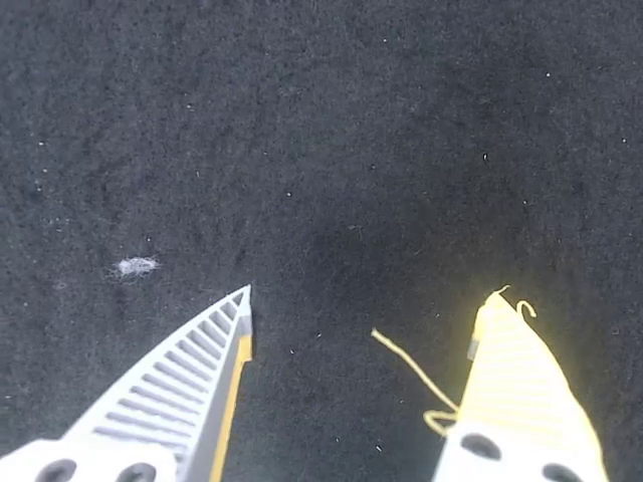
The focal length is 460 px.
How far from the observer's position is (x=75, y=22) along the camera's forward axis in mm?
171

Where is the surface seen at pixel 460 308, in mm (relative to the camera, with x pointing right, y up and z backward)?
(62, -30, -189)

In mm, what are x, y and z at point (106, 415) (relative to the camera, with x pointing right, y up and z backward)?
(-37, -33, -84)

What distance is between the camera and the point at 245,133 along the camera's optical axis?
0.176 m

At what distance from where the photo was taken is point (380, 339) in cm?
18.5

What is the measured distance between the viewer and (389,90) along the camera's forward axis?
18.4 centimetres

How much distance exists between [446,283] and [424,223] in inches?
1.04

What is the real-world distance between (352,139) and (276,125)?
0.030m

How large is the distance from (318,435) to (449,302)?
0.075 metres

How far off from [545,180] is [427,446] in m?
0.121

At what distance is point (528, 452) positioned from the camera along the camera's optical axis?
0.073 metres

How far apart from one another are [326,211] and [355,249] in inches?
0.76

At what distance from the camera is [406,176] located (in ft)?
0.605

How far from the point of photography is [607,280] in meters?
0.196

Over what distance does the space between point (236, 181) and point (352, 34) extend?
0.075 meters

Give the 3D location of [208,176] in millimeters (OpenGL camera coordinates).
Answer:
(-39, 23, -175)

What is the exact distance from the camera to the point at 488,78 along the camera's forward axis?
0.190m

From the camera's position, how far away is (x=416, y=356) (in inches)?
7.37
